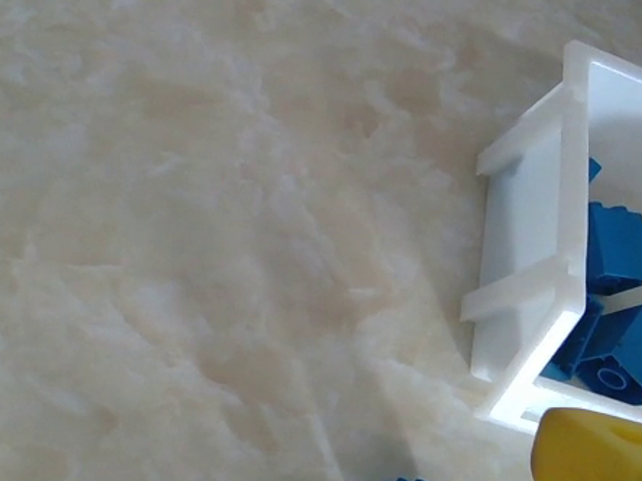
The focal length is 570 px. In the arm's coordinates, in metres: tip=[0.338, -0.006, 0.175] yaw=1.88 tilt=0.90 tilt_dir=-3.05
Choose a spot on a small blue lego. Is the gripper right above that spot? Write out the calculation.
Small blue lego: pixel (621, 265)
Spot straight below the gripper: (147, 461)
Error right in the picture ≈ 0.227 m
Error up in the picture ≈ 0.094 m
Picture right, in the arm's axes = (cos(yaw), sin(yaw)) = (cos(1.88), sin(1.88)) = (-0.304, 0.953)
Picture up, in the arm's axes = (-sin(yaw), cos(yaw)) = (-0.953, -0.304)
Move = error right * picture right + error up * picture up = 0.227 * (-0.304, 0.953) + 0.094 * (-0.953, -0.304) = (-0.159, 0.188) m
New position = tip + move = (0.338, -0.006) + (-0.159, 0.188) = (0.179, 0.182) m
Distance to move = sqrt((-0.159)^2 + 0.188^2) = 0.246 m
Lined up (within 0.02 m)? 0.246 >= 0.02, so no
